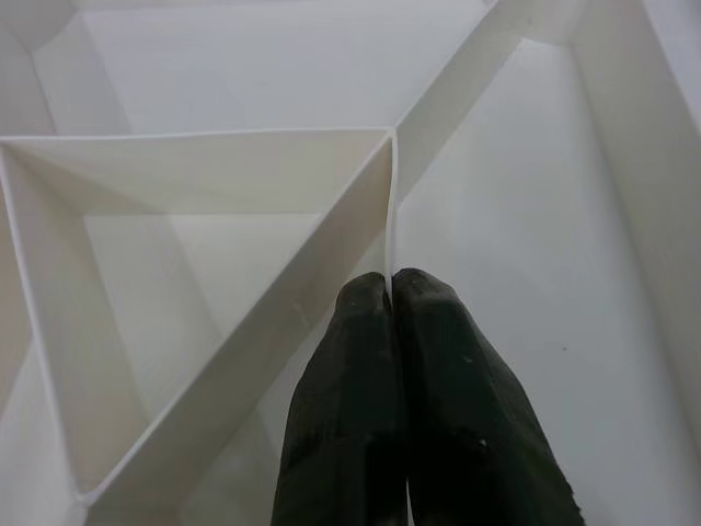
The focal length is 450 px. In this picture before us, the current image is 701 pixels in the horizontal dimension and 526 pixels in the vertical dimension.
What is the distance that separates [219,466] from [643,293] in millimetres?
118

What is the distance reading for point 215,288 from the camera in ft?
0.423

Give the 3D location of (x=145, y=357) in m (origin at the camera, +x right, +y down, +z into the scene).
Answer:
(-0.059, 0.027, 0.124)

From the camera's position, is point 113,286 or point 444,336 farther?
point 113,286

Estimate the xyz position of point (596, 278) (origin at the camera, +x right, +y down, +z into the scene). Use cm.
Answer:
(6.8, 0.5, 12.4)

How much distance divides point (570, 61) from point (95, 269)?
7.08 inches

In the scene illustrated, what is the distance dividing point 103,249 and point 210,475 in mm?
79

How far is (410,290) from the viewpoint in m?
0.080

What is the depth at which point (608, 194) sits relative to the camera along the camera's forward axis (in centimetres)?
13.8

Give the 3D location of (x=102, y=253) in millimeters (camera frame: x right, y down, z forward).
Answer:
(-79, -2, 138)

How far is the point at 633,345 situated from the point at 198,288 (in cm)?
11.9

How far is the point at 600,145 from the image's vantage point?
14.7cm

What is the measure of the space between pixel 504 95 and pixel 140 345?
14.6 cm

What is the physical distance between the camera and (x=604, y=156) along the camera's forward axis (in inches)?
5.71

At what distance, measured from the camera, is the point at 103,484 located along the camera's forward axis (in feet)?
0.237

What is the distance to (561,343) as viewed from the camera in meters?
0.116

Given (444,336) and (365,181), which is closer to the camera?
(444,336)

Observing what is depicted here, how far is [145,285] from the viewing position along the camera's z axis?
0.132 meters

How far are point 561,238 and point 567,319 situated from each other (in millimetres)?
26

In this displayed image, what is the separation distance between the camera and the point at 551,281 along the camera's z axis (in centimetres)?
12.5

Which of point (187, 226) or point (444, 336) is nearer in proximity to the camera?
point (444, 336)
